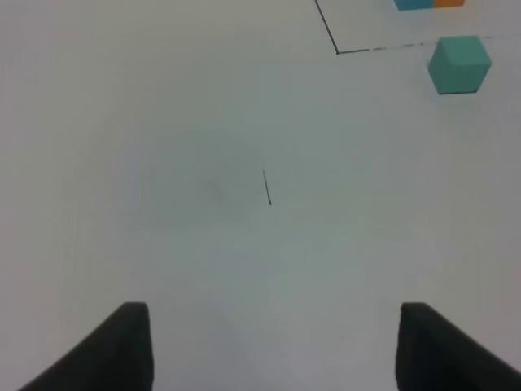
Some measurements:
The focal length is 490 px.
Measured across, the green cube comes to 2in.
